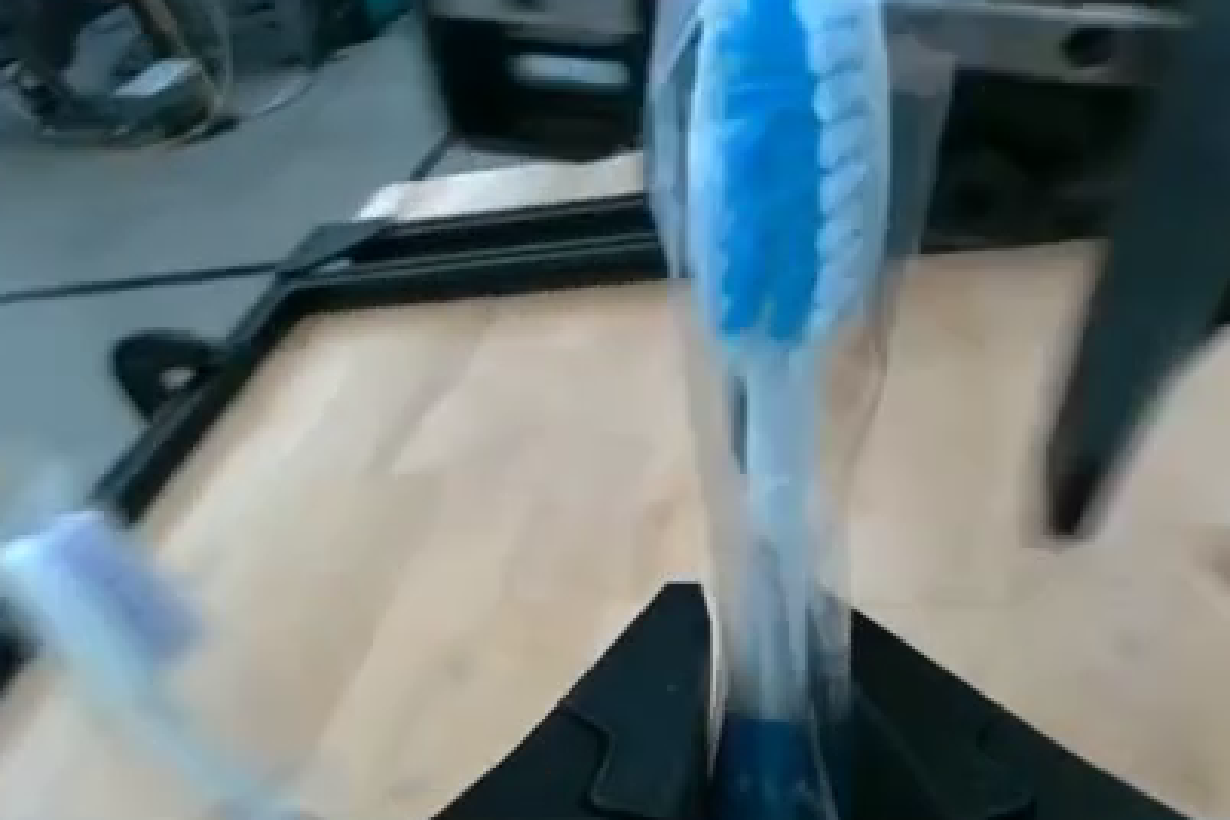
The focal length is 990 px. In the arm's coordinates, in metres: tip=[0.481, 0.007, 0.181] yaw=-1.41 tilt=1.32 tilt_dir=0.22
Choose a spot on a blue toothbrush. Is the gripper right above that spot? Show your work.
Blue toothbrush: at (757, 252)
Spot straight below the gripper: below the image
Gap right in the image ≈ 0.008 m
Gap up in the image ≈ -0.010 m, ignoring height (the point only appears above the landing spot because of the viewpoint)
Image right, in the arm's axes = (cos(yaw), sin(yaw)) = (cos(-1.41), sin(-1.41)) = (0.160, -0.987)
Image up, in the arm's axes = (-sin(yaw), cos(yaw)) = (0.987, 0.160)
Move = gap right × image right + gap up × image up = 0.008 × (0.160, -0.987) + (-0.010) × (0.987, 0.160) = (-0.009, -0.009) m
Target = tip + move = (0.481, 0.007) + (-0.009, -0.009) = (0.472, -0.002) m
Distance to move = √((-0.009)² + (-0.009)²) = 0.013 m
Lined up (within 0.02 m)? 0.013 < 0.02, so yes
